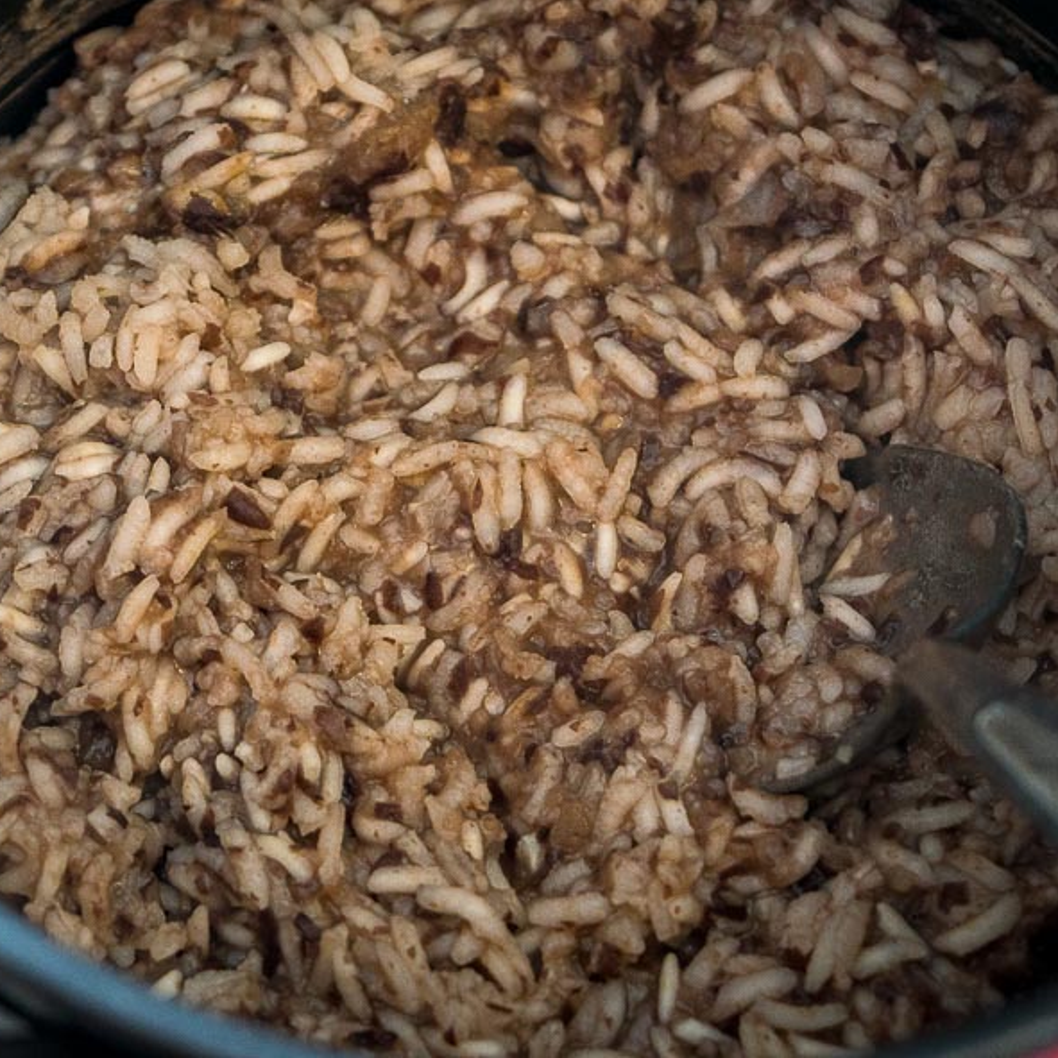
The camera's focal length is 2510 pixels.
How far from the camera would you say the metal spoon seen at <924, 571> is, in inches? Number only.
13.5

